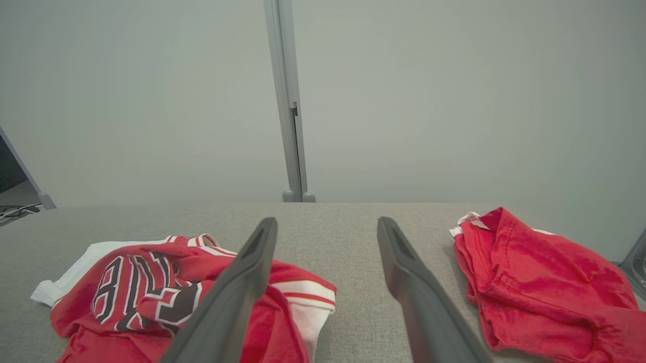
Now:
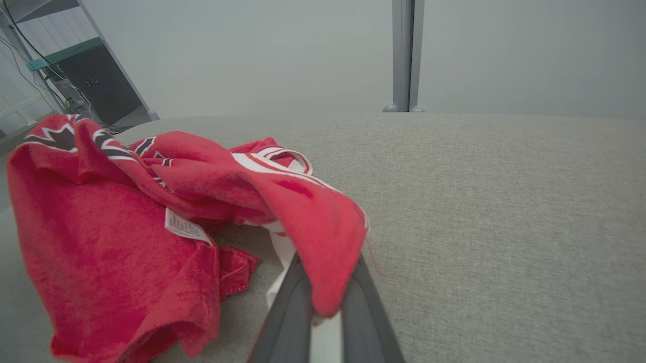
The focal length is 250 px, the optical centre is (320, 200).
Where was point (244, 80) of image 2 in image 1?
[155, 167]
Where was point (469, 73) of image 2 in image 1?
[340, 169]
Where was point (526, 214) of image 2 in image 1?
[341, 273]
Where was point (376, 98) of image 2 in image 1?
[276, 185]
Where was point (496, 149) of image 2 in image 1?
[335, 231]
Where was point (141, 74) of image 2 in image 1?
[37, 157]
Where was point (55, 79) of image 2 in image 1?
out of view
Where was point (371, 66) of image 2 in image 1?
[270, 162]
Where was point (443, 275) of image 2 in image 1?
hidden
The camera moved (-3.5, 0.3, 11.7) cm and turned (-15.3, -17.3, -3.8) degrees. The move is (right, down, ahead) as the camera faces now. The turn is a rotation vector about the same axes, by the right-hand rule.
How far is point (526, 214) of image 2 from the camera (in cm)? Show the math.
In image 1: (341, 273)
Lens distortion: small
With the camera's turn undone = (341, 273) rotated by (15.3, 17.3, 3.8) degrees = (416, 210)
Parallax in x = 416 - 526 = -110 px
Pixels from centre = 416 - 320 = 96 px
Depth = (focal length * move right - pixels from centre * move ahead) / parallax = (250 * (-3.5) - 96 * 11.7) / (-110) = (-875 - 1123.2) / (-110) = -1998.2 / (-110) = 18.2 cm
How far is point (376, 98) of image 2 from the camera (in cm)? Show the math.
In image 1: (276, 185)
Lens distortion: small
With the camera's turn undone = (276, 185) rotated by (15.3, 17.3, 3.8) degrees = (356, 115)
Parallax in x = 356 - 376 = -20 px
Pixels from centre = 356 - 320 = 36 px
Depth = (focal length * move right - pixels from centre * move ahead) / parallax = (250 * (-3.5) - 36 * 11.7) / (-20) = (-875 - 421.2) / (-20) = -1296.2 / (-20) = 64.8 cm
